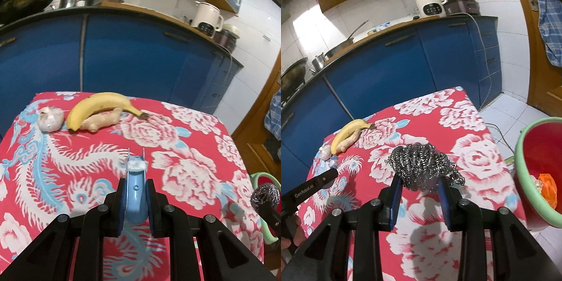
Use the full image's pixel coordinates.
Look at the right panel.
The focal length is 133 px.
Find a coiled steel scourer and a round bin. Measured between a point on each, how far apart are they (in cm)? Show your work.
Coiled steel scourer: at (421, 164), depth ~ 11.2 cm
Round bin: at (529, 183), depth ~ 14.1 cm
Gap across the image ~ 16.7 cm
Depth gap = 14.1 - 11.2 = 2.9 cm
Total distance = sqrt(gap across the image**2 + depth gap**2) = sqrt(16.7**2 + 2.9**2) = 16.9 cm
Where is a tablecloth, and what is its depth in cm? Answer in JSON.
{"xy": [475, 156], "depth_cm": 19.8}
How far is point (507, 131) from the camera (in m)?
0.826
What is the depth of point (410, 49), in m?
0.513
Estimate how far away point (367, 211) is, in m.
0.066
